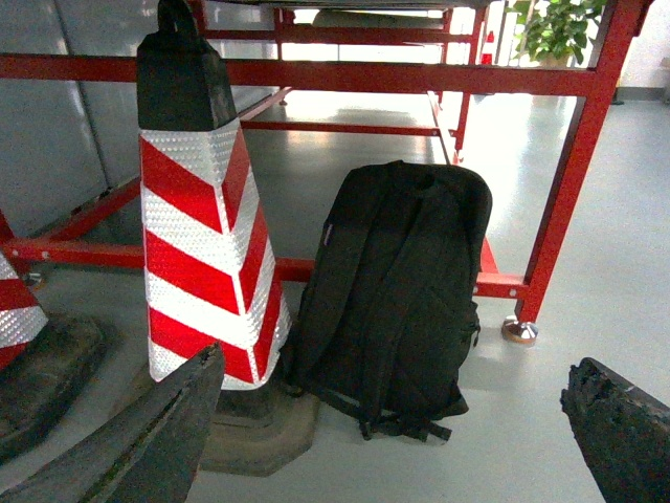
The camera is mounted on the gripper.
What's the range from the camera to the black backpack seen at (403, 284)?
67.1 cm.

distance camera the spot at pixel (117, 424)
7.2 cm.

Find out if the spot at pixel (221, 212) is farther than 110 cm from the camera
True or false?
False.

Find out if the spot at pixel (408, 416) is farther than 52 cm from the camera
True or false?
True.

